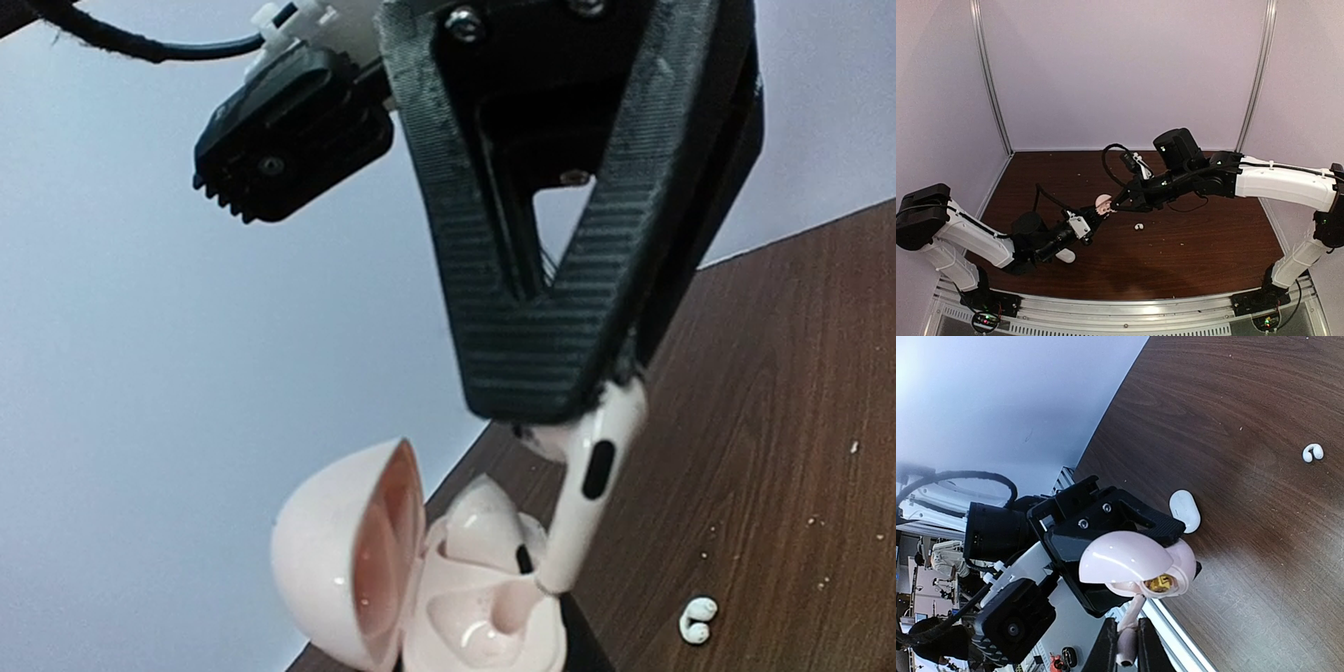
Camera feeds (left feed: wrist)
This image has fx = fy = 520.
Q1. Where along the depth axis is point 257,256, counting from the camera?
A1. Point 257,256 sits about 66.1 cm away.

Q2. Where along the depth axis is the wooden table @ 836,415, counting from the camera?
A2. The wooden table @ 836,415 sits about 29.3 cm away.

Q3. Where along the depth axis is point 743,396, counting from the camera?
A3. Point 743,396 sits about 39.1 cm away.

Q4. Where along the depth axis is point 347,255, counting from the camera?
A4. Point 347,255 sits about 73.0 cm away.

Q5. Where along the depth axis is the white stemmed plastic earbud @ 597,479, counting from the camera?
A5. The white stemmed plastic earbud @ 597,479 sits about 6.0 cm away.

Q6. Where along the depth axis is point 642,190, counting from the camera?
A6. Point 642,190 sits about 5.8 cm away.

